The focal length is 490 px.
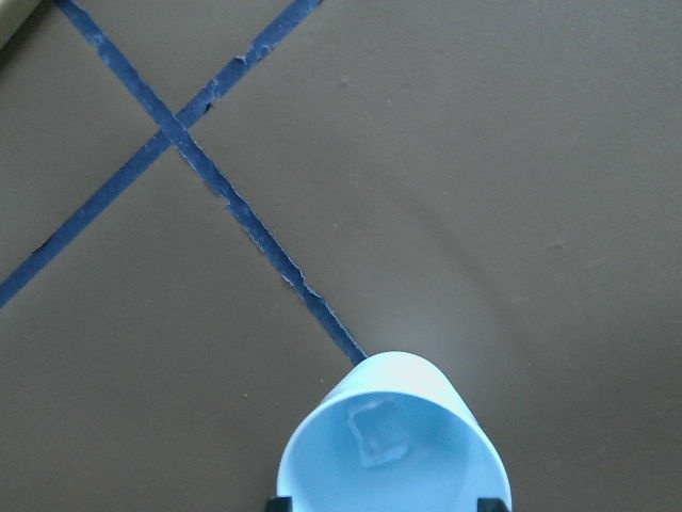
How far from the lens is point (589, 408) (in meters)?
0.23

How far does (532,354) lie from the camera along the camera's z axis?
0.23m

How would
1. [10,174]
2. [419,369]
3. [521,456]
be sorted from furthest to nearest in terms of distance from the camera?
[10,174] > [521,456] > [419,369]

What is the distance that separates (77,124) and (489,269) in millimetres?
221

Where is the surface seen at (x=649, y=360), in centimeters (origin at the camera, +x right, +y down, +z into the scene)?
(14.1, 4.9, 22.6)

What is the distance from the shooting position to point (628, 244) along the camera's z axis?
0.734 feet

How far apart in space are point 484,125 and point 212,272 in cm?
15.1

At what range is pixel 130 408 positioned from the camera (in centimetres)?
26.3

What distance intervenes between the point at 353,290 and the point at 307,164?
2.58 inches

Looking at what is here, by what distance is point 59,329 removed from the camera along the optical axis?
0.27 metres

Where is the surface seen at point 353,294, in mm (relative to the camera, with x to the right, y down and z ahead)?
(5, 20, 242)

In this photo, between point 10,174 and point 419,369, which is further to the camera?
point 10,174

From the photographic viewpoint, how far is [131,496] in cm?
26.7

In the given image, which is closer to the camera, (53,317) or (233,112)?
(233,112)

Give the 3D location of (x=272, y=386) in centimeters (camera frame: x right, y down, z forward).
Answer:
(-3.6, 6.7, 25.1)

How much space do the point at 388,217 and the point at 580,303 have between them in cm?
9.7

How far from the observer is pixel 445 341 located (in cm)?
23.8

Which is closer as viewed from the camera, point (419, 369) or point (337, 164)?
point (419, 369)

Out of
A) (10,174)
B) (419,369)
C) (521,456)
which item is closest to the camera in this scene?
(419,369)

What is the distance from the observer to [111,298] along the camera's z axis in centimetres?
26.0

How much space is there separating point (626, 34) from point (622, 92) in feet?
0.08

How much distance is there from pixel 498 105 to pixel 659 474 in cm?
18.8

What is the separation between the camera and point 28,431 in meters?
0.27
